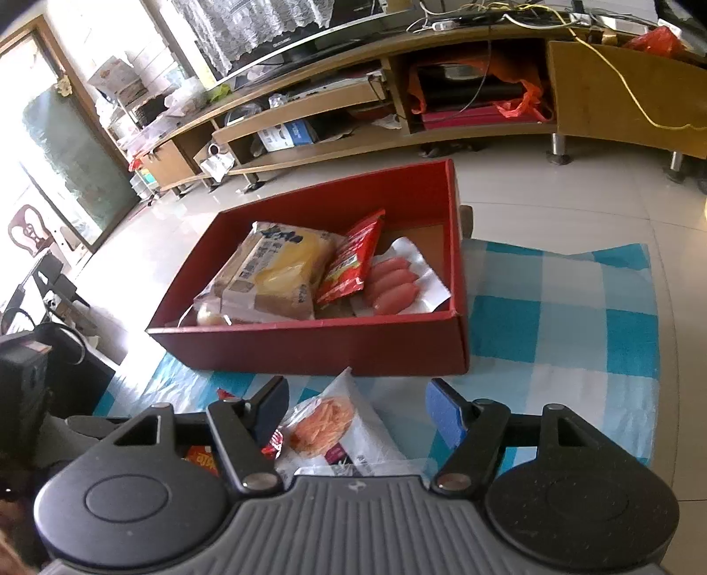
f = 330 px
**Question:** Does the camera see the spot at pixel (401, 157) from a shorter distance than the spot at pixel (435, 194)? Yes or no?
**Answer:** no

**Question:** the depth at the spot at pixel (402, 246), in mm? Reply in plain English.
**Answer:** Maybe 279 mm.

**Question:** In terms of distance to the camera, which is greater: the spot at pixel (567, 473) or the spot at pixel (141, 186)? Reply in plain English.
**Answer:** The spot at pixel (141, 186) is farther.

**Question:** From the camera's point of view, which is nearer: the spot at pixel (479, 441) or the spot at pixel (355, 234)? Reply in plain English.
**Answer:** It looks like the spot at pixel (479, 441) is nearer.

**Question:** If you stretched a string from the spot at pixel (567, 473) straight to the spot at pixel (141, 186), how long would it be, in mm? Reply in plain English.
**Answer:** About 2810 mm apart.

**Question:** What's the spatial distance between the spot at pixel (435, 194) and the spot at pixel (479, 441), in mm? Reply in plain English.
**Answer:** roughly 286 mm

